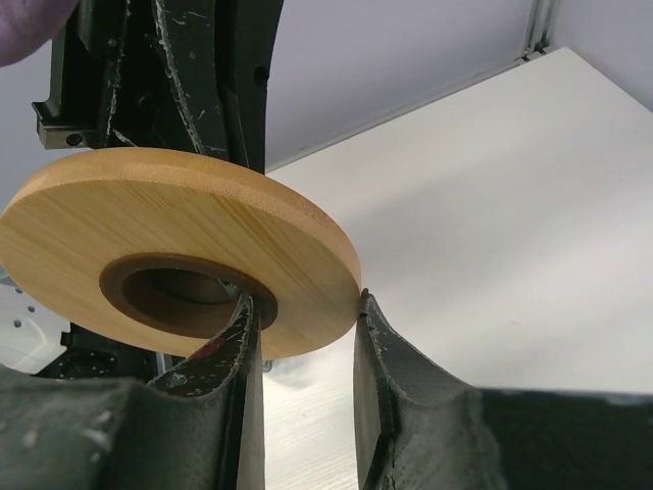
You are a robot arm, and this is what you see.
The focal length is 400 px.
How far am I from the round wooden collar at column 139, row 242, measured at the fingertips, in meters? Answer in a sentence.
Answer: The round wooden collar at column 139, row 242 is located 0.066 meters from the end effector's fingertips.
